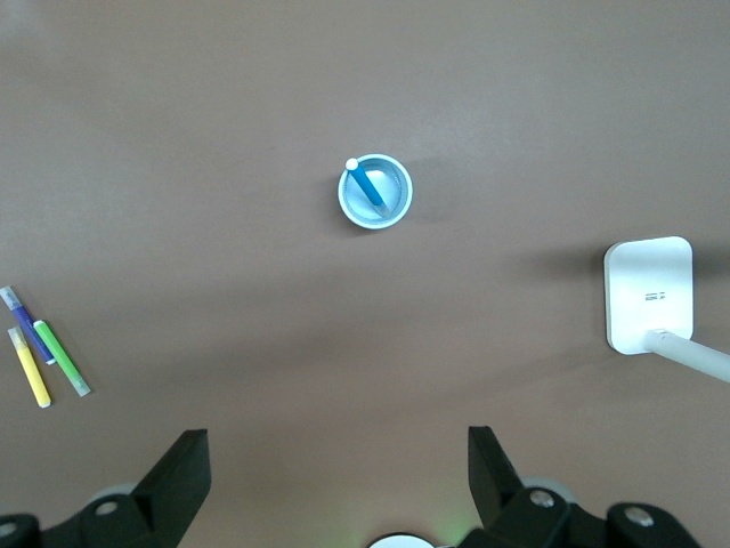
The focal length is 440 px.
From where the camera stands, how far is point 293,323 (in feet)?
2.18

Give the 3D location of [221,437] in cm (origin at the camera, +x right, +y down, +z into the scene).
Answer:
(-23.2, 25.7, 69.7)

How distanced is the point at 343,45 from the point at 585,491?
76.7cm

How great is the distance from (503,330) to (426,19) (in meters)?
0.45

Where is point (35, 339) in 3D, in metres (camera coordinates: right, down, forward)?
(-0.508, 0.098, 0.669)

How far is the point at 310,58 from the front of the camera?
60.2 cm

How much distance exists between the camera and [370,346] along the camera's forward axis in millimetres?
667

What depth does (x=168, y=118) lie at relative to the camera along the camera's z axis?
62.0 centimetres

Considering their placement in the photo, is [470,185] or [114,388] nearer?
[470,185]

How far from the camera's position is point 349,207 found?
1.931 feet

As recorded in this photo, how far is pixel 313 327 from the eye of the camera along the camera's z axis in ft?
2.18

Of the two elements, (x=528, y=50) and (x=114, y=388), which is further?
(x=114, y=388)

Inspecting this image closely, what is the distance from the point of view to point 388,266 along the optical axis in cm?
64.7

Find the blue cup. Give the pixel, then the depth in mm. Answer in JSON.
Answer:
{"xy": [390, 200], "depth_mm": 609}

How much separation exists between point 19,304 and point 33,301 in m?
0.02

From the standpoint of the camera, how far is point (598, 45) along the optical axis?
0.59 meters

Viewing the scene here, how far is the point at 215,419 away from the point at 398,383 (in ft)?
0.97
